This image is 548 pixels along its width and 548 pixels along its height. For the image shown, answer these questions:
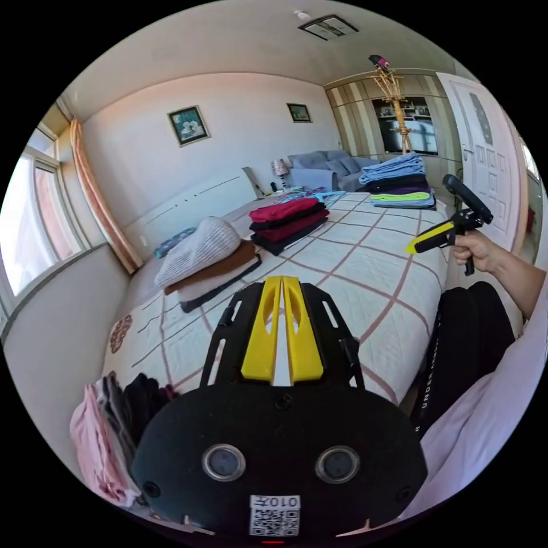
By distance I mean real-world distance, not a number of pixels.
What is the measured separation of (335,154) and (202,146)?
326.7cm

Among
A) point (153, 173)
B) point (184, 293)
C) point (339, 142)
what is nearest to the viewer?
point (184, 293)

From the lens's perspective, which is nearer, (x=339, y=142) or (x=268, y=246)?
(x=268, y=246)

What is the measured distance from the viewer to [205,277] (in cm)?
68.7

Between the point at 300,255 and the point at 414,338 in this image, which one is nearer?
the point at 414,338

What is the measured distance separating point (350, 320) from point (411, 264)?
1.219 ft

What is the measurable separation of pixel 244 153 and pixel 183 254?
9.524 ft

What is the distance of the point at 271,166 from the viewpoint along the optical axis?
2.826 meters

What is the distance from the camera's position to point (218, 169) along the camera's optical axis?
2.335 m

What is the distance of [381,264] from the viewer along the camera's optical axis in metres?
0.556

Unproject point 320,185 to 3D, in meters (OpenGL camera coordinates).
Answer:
(0.806, 1.681, -2.505)

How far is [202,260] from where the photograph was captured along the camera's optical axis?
64.8 centimetres

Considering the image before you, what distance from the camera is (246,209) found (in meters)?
2.357

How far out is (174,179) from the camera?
2.005 m

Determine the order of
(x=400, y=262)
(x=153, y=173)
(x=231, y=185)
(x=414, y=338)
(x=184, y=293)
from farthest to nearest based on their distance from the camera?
(x=231, y=185) > (x=153, y=173) > (x=184, y=293) > (x=400, y=262) > (x=414, y=338)

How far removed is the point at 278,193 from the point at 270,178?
1.612ft

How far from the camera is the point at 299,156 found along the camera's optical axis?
2880 mm

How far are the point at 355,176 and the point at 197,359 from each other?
4100 millimetres

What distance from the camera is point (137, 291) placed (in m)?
1.267

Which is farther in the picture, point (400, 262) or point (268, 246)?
point (268, 246)

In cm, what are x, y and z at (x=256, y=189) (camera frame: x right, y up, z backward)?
(-36.0, 174.8, -282.6)

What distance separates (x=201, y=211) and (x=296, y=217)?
7.363 ft

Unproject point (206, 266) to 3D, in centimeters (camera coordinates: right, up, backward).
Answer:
(-30.5, 5.9, -68.0)
